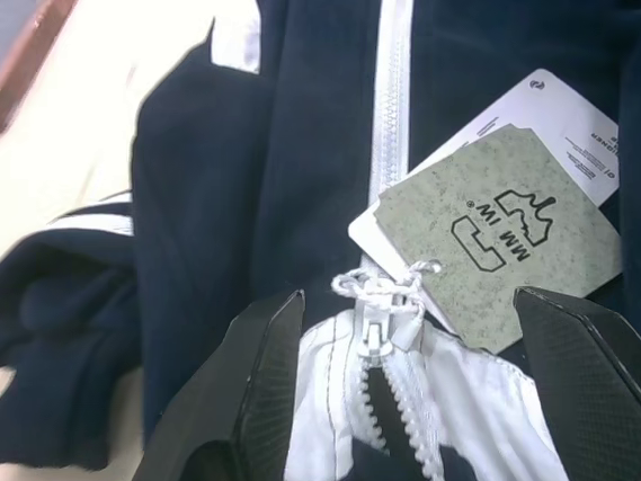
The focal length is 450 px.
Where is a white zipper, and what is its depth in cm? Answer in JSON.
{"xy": [390, 103], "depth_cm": 16.7}
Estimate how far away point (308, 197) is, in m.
0.155
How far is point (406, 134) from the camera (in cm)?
16.4
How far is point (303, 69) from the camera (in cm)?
17.1
